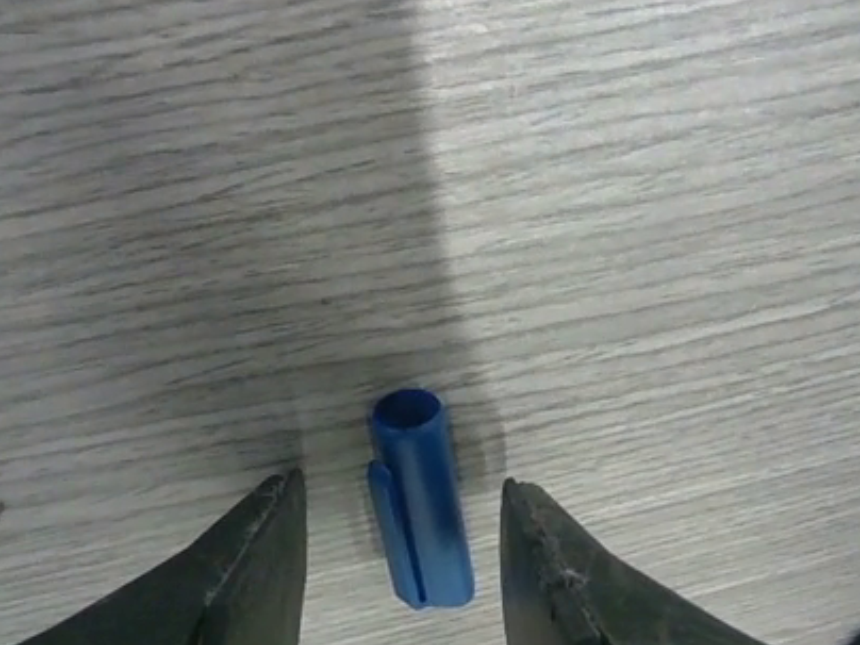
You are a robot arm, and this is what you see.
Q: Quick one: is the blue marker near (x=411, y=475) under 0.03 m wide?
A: yes
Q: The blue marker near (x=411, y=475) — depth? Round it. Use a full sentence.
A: Looking through the camera, the blue marker near (x=411, y=475) is about 14 cm away.
